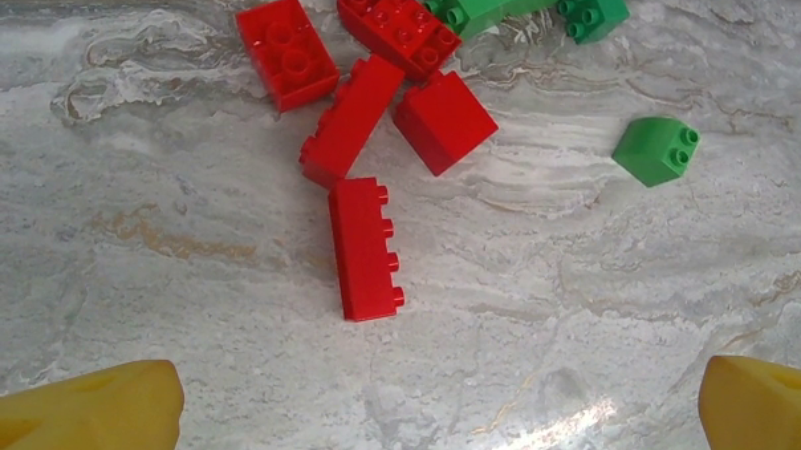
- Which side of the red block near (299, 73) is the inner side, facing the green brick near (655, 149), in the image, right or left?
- right
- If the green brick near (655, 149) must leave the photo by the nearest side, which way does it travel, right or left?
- right
